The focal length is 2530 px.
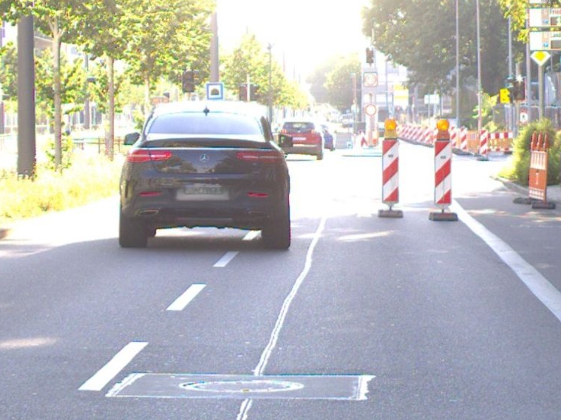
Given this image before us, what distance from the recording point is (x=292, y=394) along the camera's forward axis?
14.3m

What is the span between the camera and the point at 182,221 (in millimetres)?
29074

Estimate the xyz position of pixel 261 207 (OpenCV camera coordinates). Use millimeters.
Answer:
(-219, -25, 28610)

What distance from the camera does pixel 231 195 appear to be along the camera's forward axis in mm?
28545

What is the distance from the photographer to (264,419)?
42.9 feet

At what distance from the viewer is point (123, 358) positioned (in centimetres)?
1631

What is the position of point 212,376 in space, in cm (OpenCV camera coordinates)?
(-41, 101, 1545)

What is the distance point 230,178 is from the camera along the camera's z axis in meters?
28.4

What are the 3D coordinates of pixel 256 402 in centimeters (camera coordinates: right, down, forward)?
(-13, 105, 1397)

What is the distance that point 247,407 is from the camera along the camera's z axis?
13.6 metres

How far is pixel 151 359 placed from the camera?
16.3m

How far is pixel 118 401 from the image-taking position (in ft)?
45.5
